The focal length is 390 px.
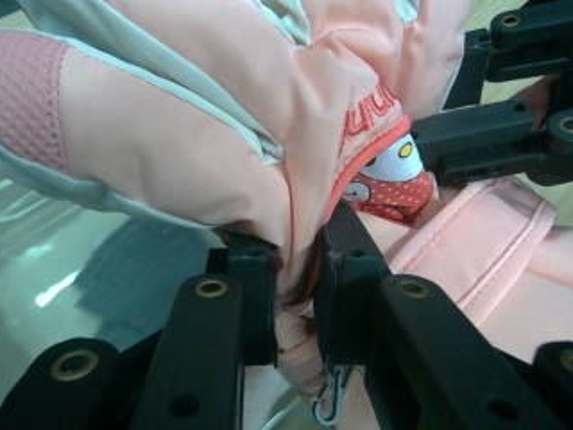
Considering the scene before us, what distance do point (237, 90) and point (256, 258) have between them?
0.035 meters

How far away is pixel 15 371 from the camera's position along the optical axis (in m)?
0.242

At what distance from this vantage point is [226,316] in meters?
0.063

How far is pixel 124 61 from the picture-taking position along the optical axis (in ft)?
0.233

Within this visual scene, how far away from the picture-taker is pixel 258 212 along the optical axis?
0.082 metres

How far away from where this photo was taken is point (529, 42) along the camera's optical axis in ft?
0.436

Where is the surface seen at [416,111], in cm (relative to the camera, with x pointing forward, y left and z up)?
(10.9, -3.5, 2.8)

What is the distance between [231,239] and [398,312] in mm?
38

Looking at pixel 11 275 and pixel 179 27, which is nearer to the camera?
pixel 179 27

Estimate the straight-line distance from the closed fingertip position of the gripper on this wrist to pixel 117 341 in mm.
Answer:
214

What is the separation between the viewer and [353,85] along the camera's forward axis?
0.090 metres

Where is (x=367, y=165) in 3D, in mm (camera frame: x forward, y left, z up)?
(102, -21, 13)

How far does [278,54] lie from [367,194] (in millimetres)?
44

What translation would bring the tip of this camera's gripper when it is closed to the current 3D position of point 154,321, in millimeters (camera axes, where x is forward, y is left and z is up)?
(166, 97, -71)

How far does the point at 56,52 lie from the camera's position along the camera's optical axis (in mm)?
63

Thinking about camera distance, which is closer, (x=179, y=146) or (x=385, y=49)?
(x=179, y=146)

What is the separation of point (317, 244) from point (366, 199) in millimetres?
23

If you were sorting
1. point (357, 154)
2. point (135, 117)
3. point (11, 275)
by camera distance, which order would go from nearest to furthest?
1. point (135, 117)
2. point (357, 154)
3. point (11, 275)

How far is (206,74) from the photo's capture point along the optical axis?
75 millimetres

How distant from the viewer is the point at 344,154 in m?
0.091

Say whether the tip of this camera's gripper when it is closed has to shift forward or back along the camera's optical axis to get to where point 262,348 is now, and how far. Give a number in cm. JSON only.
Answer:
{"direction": "back", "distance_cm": 3.5}

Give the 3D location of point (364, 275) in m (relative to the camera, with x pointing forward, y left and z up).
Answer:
(0.077, -0.015, -0.012)

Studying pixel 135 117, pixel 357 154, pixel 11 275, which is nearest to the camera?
pixel 135 117

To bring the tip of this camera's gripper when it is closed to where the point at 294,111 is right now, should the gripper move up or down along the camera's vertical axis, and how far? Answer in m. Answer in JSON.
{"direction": "up", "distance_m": 0.030}

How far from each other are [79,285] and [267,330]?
250mm

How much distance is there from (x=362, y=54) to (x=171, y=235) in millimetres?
244

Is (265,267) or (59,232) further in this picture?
(59,232)
